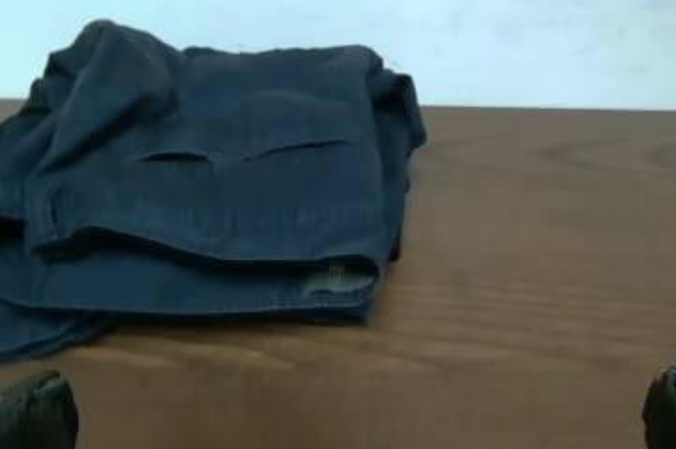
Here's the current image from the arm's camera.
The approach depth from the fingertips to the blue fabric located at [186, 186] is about 22.4 centimetres.
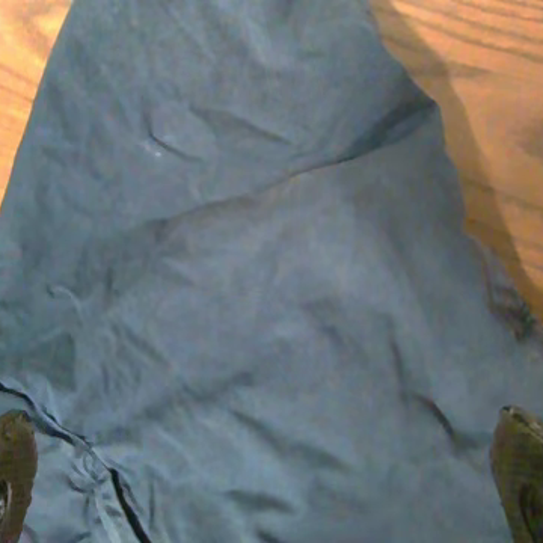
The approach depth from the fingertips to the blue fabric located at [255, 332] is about 16.0 centimetres.
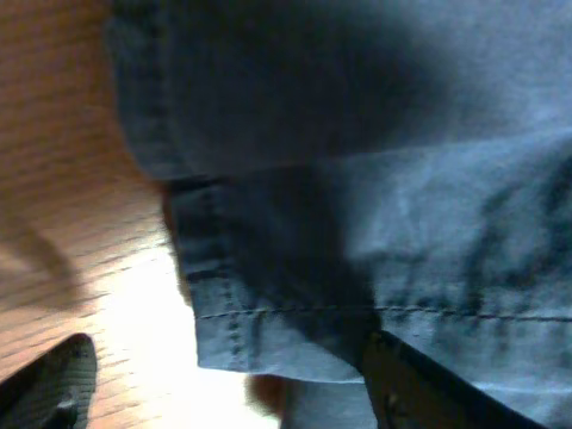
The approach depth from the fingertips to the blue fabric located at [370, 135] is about 2.8 centimetres.
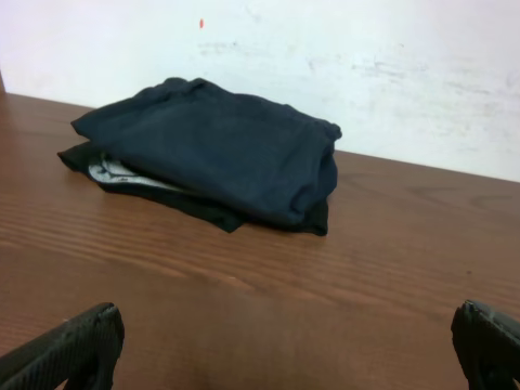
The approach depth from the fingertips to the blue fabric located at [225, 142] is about 28.1 centimetres.
